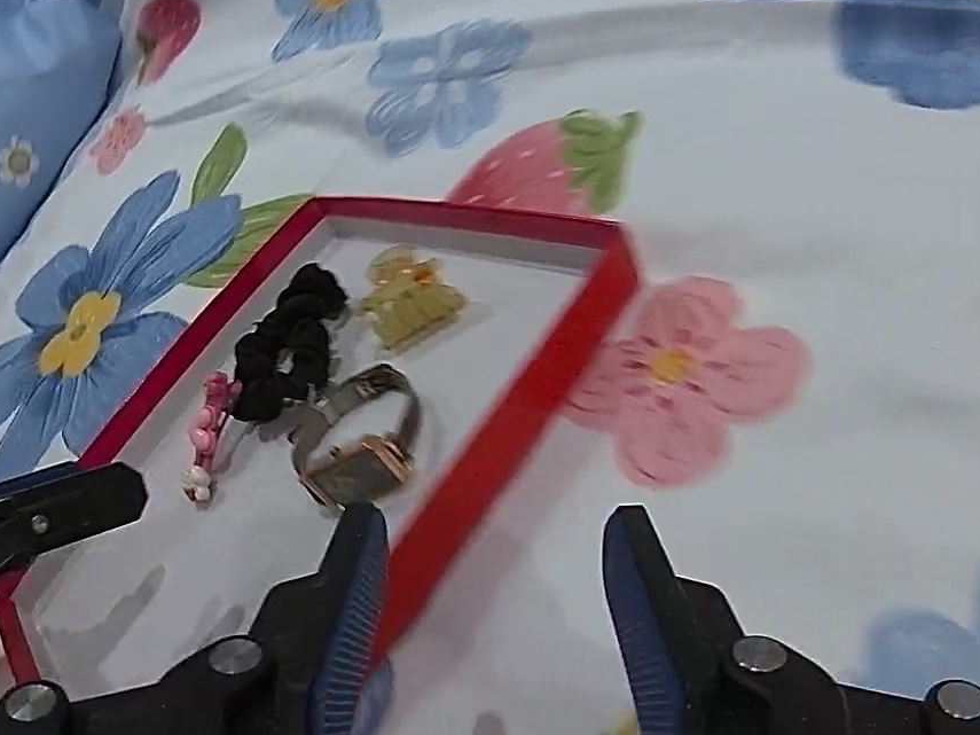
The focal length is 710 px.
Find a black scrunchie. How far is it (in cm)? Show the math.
Position in the image: (297, 331)
Opposite edges: (236, 416), (344, 290)
Span in the image = sqrt((344 - 236)^2 + (416 - 290)^2) = 166 px
Physical span: about 7.8 cm
Distance from the camera = focal length * physical span / span in the image = 710 * 7.8 / 166 = 33.4 cm
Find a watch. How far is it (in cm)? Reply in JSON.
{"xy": [373, 466], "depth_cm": 24.1}
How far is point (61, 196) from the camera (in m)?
0.58
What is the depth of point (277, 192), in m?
0.43
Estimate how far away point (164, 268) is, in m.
0.43
